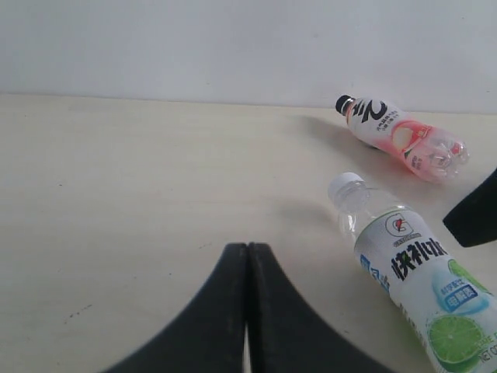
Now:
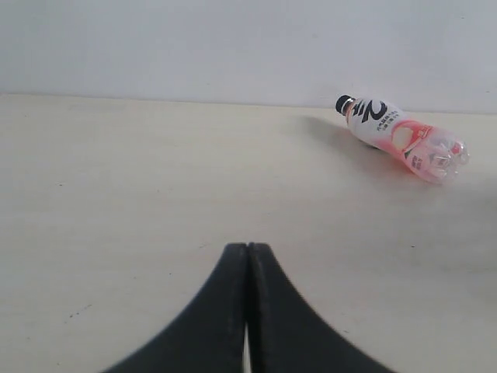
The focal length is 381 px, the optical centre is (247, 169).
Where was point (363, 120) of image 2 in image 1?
[363, 120]
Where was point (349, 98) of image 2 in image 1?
[349, 98]
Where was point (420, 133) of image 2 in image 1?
[420, 133]
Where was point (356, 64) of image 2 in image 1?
[356, 64]
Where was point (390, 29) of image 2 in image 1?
[390, 29]
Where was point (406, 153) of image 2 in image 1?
[406, 153]
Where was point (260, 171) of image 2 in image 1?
[260, 171]
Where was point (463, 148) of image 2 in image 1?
[462, 148]
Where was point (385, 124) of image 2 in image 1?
[385, 124]
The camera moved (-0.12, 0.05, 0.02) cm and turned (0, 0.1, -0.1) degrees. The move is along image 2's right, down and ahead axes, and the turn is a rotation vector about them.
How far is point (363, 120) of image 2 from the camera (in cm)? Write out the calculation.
Match in image 1: (363, 120)
Lens distortion: small
With the camera's turn undone = (363, 120) rotated by (0, -0.1, 0.1) degrees = (362, 120)
Shift in x = 362 - 363 = -1 px, too small to triangulate
Estimated depth: about 55.1 cm
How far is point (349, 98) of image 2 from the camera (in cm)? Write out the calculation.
Match in image 1: (349, 98)
Lens distortion: small
With the camera's turn undone = (349, 98) rotated by (0, -0.1, 0.1) degrees = (348, 98)
Shift in x = 348 - 349 = -1 px, too small to triangulate
Estimated depth: about 60.8 cm
